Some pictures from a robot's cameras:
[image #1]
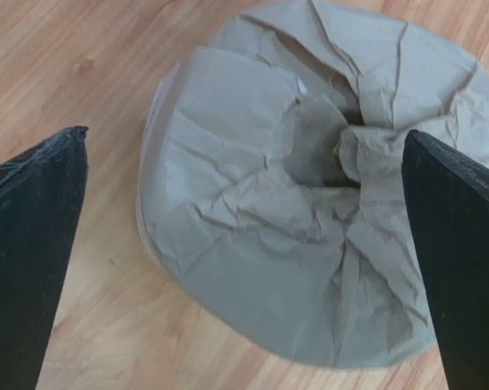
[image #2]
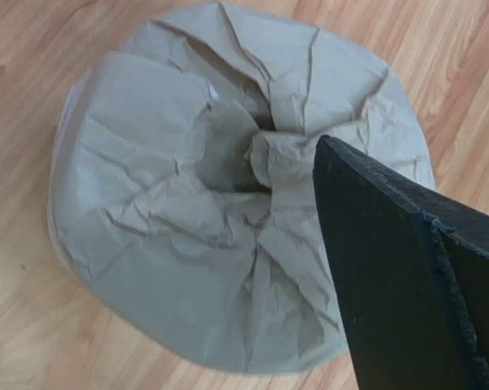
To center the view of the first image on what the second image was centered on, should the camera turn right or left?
right

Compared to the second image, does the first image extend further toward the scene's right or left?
left

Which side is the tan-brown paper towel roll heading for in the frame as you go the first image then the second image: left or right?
left

